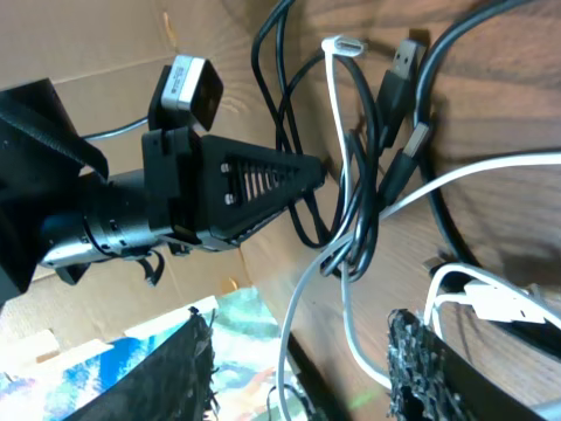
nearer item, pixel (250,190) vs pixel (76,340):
pixel (250,190)
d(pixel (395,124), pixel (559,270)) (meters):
0.077
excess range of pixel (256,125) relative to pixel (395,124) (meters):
0.248
